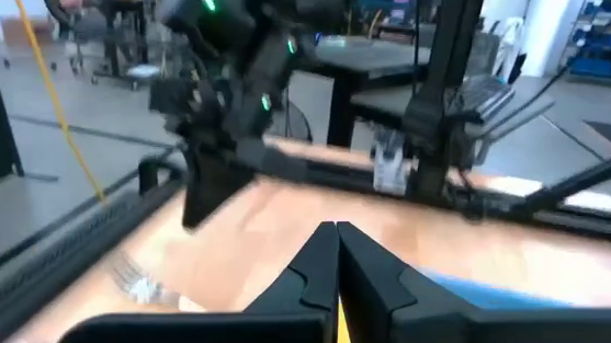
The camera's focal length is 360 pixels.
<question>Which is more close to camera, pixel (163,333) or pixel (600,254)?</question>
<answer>Pixel (163,333) is closer to the camera.</answer>
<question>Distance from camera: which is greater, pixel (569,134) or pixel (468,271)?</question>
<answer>It's pixel (569,134).</answer>
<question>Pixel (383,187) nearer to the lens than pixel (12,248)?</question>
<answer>yes</answer>
